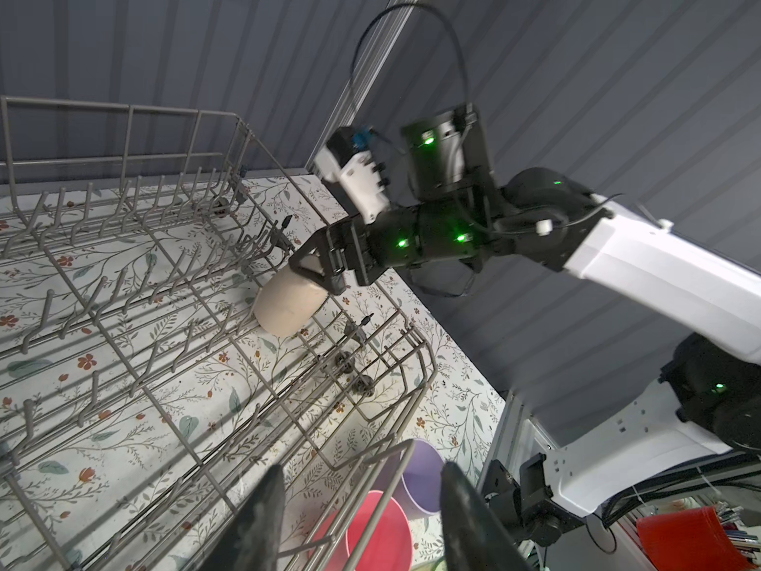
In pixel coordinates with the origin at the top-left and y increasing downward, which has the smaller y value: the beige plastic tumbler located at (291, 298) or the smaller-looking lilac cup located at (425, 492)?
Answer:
The beige plastic tumbler.
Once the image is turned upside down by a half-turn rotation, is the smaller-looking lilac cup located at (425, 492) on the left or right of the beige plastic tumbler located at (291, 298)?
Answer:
Left.
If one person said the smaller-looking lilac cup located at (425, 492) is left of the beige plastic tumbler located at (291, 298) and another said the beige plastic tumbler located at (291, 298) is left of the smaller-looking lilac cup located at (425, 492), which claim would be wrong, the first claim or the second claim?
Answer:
The first claim.
